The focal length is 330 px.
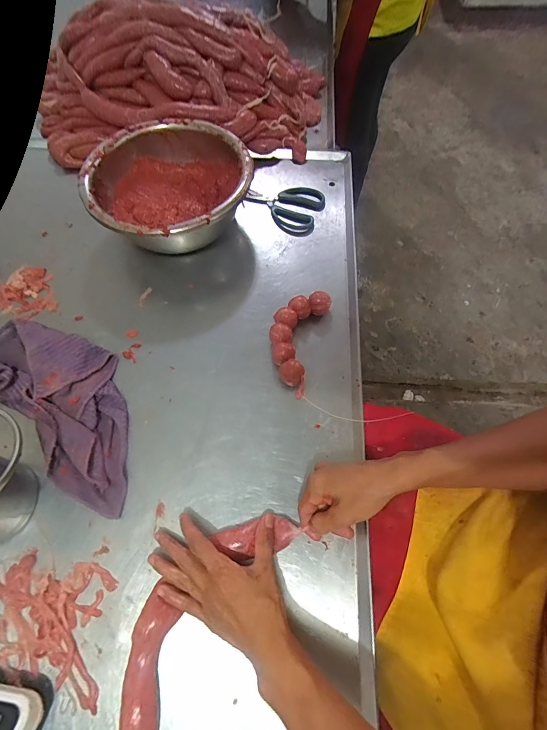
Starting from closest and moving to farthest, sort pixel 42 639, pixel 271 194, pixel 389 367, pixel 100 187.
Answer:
pixel 42 639 < pixel 100 187 < pixel 271 194 < pixel 389 367

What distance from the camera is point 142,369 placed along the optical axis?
1.726 feet

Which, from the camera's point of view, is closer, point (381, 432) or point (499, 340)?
point (381, 432)

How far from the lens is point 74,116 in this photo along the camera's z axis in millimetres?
694

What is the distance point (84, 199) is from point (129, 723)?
0.685m

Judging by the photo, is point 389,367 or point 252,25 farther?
point 389,367

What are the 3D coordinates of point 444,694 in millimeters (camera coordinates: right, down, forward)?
(174, 336, 341)

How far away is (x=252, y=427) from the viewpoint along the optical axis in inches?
19.23

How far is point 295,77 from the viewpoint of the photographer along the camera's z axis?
71.5 centimetres

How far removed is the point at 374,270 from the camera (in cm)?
161.1

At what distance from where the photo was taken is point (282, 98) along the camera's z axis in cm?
71.2

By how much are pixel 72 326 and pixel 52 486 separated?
0.255m

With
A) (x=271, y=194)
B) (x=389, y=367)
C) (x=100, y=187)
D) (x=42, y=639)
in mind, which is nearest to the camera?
(x=42, y=639)

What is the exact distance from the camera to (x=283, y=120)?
2.367ft

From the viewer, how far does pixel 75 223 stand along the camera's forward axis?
0.651 meters

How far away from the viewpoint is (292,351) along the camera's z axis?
0.512 meters

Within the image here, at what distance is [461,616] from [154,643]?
1.111 feet

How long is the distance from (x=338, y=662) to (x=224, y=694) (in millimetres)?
136

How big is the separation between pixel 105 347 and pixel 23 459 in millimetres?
195

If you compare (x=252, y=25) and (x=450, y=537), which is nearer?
(x=450, y=537)

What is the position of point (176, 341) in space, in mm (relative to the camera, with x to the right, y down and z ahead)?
(-160, -39, 554)

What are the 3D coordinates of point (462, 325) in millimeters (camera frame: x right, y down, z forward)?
(856, -180, 1513)

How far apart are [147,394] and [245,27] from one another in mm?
762
